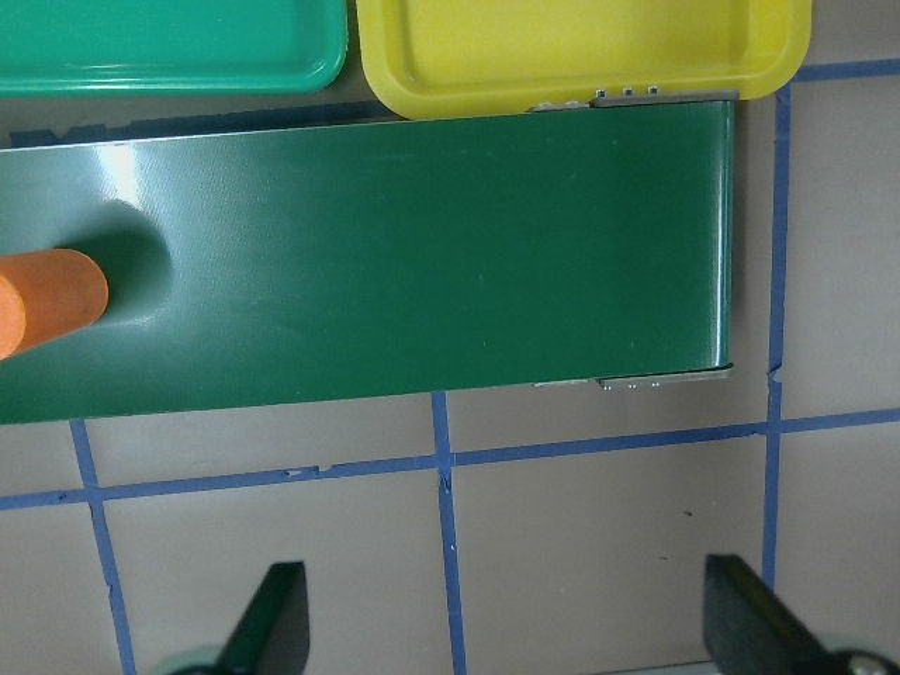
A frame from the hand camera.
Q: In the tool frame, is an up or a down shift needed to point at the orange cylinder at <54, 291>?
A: Up.
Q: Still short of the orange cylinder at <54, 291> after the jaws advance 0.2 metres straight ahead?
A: No.
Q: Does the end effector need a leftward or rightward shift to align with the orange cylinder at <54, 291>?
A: Left.
